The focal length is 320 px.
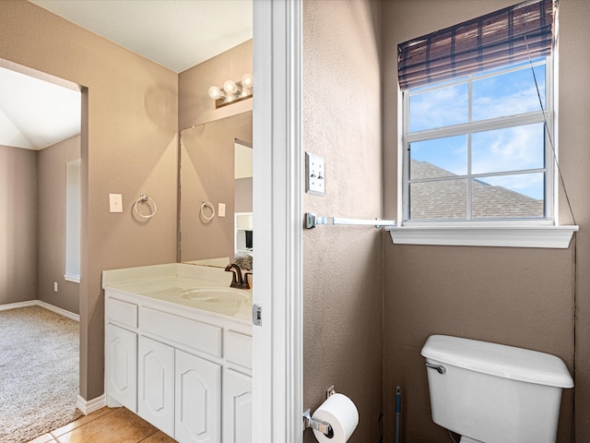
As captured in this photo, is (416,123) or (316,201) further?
(416,123)

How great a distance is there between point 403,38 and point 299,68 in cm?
96

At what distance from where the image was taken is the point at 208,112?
7.64 ft

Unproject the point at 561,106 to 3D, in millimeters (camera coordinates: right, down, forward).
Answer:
(1058, -455, 1252)

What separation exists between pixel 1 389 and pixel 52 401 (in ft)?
1.53

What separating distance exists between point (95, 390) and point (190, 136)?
1860 millimetres

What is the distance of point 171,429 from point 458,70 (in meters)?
2.23

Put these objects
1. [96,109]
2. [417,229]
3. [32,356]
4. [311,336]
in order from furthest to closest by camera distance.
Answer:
1. [32,356]
2. [96,109]
3. [417,229]
4. [311,336]

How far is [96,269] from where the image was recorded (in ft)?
6.72

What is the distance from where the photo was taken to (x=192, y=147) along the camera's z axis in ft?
8.06

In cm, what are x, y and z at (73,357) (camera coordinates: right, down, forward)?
(-193, 118, 275)

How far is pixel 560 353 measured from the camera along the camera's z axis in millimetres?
1240

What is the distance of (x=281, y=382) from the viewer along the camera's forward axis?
916mm

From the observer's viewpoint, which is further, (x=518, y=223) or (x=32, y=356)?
(x=32, y=356)

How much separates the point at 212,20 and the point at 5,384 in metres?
2.89

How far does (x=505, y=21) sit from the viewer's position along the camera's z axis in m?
1.34

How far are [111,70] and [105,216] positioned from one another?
978mm

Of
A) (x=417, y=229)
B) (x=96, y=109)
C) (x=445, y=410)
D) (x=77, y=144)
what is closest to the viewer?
(x=445, y=410)

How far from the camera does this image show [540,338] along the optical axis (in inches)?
50.2

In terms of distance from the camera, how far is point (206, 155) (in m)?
2.37

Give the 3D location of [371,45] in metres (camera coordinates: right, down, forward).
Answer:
(0.36, -0.84, 1.51)

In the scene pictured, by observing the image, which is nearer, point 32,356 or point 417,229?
point 417,229

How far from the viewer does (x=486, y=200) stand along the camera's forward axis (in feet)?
4.81
